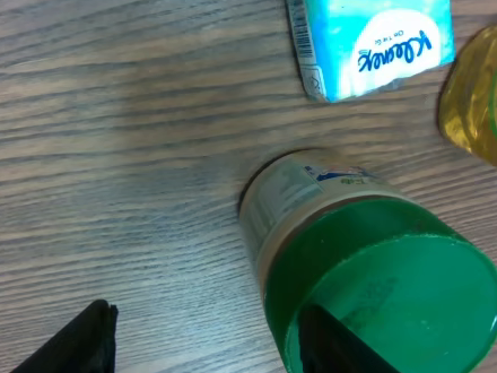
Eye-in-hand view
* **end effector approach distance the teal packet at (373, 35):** 7 cm
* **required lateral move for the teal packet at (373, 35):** right
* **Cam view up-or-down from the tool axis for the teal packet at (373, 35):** up
